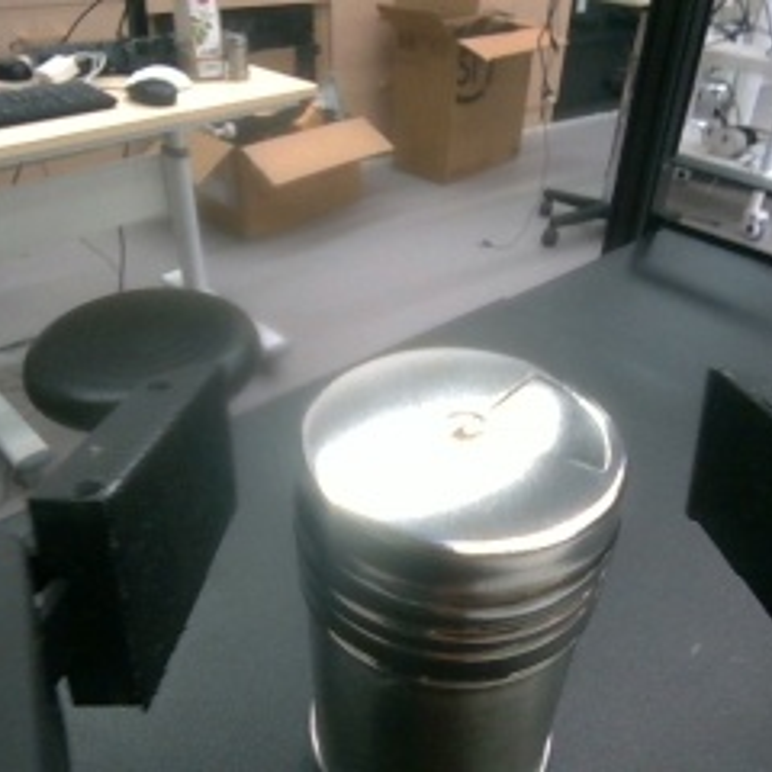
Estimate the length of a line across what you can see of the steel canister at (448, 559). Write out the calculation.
True span ≈ 3.4 cm
Endpoints: (303, 559), (599, 559)
Apparent span = 599 - 303 = 296 px
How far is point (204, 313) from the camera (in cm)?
100.6
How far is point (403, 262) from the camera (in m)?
2.162
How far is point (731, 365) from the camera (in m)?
0.248
